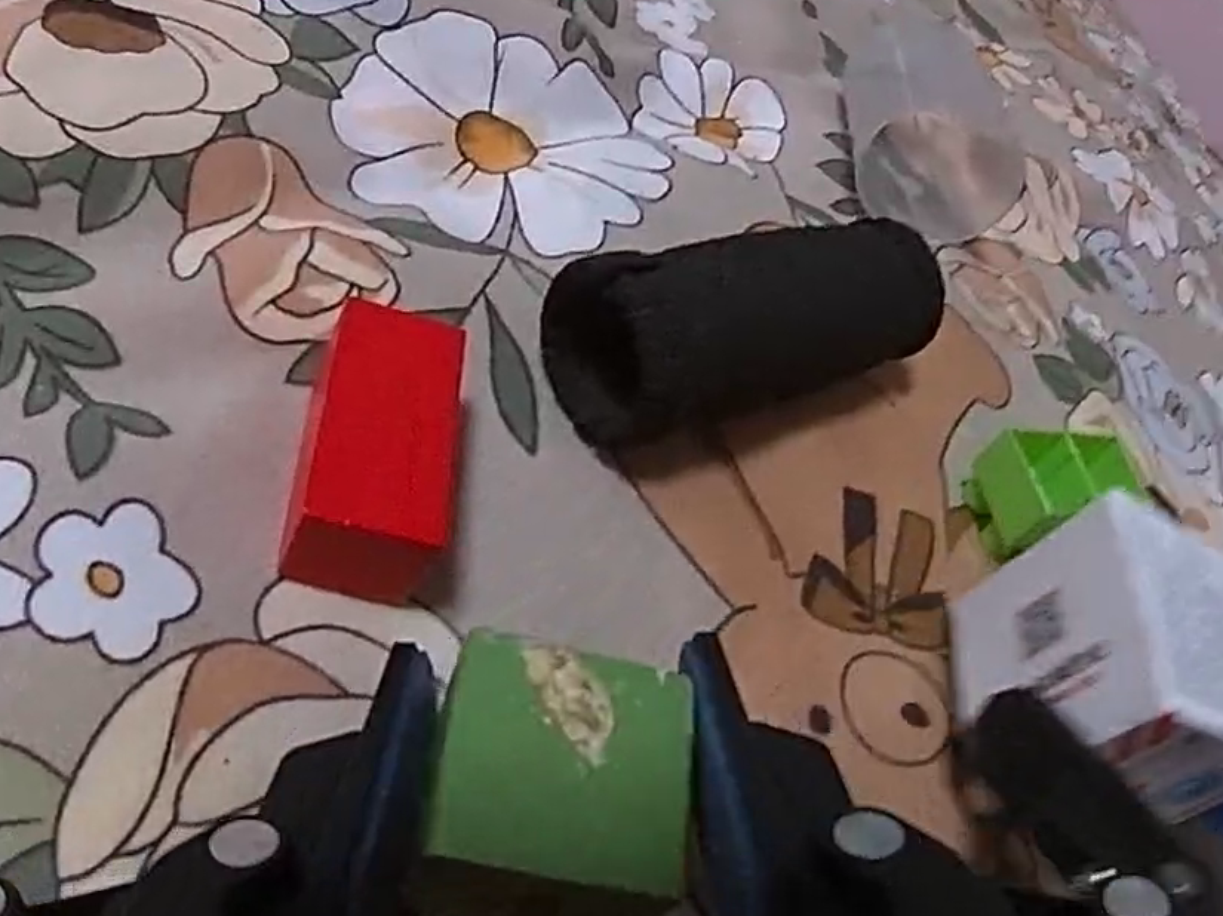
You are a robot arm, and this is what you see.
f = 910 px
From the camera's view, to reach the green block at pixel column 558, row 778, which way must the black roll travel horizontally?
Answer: left
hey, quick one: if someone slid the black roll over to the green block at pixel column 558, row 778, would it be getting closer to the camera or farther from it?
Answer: closer
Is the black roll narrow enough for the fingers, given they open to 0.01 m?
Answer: nope
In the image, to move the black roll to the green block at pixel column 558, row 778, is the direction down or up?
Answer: down
